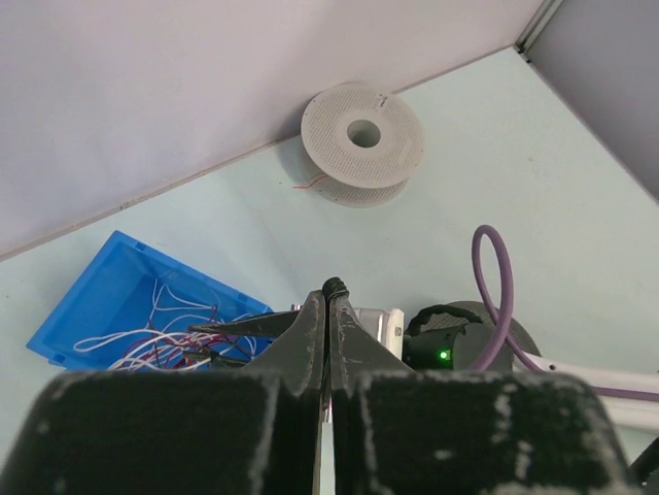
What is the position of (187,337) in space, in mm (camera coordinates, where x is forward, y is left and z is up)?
(530, 192, -115)

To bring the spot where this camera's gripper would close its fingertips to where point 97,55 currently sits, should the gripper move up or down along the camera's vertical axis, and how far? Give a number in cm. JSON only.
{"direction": "up", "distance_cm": 20.8}

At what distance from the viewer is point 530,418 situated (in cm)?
3.2

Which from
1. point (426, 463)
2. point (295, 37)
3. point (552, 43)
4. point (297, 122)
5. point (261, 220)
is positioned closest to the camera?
point (426, 463)

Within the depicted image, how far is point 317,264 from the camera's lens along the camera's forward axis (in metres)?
0.61

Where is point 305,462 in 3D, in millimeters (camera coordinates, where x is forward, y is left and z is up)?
(63, 4, -33)

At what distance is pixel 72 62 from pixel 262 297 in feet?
1.15

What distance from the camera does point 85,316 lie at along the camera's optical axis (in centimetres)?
47.0

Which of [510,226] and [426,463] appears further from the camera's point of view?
[510,226]

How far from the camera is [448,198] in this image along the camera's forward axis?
0.70 meters

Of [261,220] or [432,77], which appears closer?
[261,220]

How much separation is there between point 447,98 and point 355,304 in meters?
0.46

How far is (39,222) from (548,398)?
2.150 ft

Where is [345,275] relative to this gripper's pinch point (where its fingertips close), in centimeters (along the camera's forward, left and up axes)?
(46.4, -2.1, -2.0)

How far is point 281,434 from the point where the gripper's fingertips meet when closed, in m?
0.10

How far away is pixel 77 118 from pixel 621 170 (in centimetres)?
91.7

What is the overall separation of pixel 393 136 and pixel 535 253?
31.4cm

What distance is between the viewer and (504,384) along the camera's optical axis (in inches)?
1.35

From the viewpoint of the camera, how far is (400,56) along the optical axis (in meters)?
0.69

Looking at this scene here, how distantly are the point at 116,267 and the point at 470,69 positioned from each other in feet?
2.46

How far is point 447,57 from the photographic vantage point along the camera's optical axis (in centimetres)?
77.4

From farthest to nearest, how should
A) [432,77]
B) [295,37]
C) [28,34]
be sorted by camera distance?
[432,77], [295,37], [28,34]

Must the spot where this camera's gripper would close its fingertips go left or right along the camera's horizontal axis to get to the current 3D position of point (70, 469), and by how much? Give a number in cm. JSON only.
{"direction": "left", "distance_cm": 1.8}

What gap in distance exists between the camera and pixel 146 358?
0.52 m

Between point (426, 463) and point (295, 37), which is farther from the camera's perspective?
point (295, 37)

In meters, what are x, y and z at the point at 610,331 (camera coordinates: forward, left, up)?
(0.652, -0.453, -0.132)

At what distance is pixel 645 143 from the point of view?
0.80 meters
